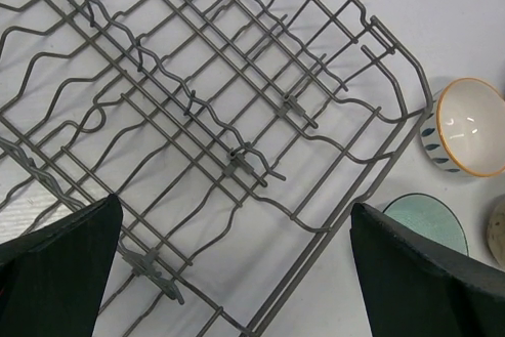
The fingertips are 9.0in off the table.
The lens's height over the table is 14.7in.
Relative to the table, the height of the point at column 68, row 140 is 0.0in.
